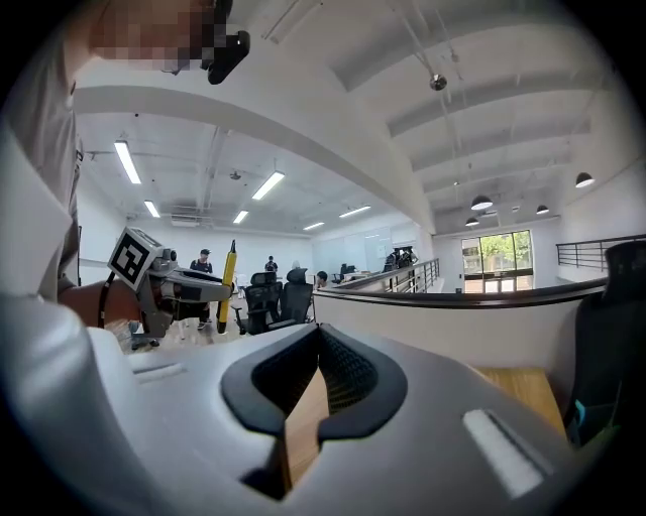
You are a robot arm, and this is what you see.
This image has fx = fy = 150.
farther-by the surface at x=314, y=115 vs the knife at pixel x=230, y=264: 0.87 meters
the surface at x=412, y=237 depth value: 4.92 meters
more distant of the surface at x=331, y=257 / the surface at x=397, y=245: The surface at x=331, y=257
